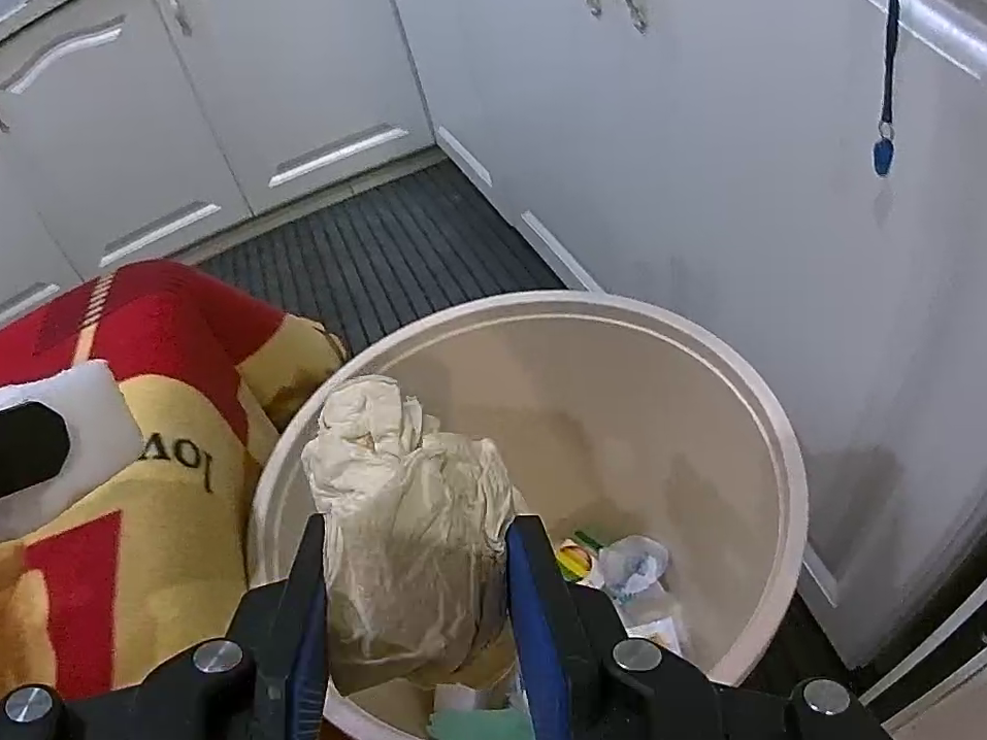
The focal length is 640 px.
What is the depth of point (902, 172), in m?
0.250
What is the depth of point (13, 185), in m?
1.189
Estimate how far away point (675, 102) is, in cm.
44.7
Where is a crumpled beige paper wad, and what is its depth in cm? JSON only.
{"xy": [413, 531], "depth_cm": 10.8}
